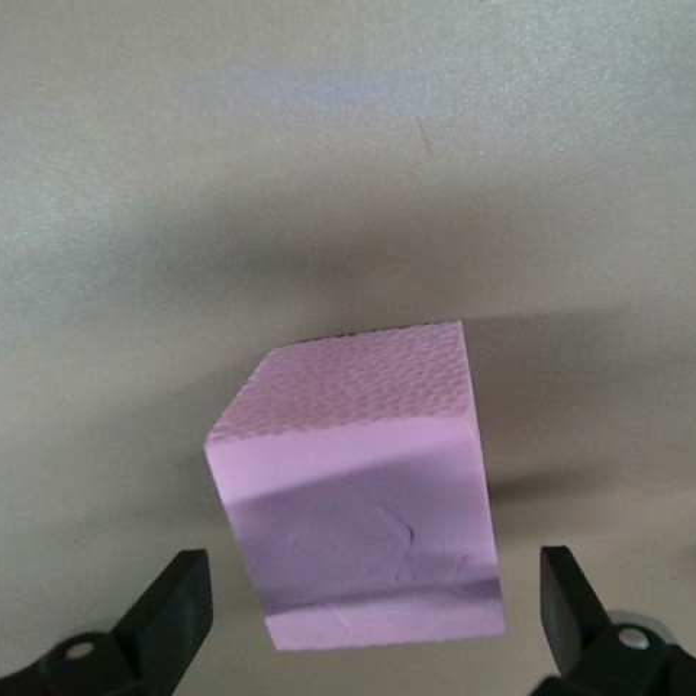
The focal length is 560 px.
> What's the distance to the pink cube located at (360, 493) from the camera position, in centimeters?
It's about 11.8 cm away.
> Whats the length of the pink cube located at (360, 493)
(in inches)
That's around 3.3 in.
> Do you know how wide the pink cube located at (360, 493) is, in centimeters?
About 5.6 cm, judging by the image.
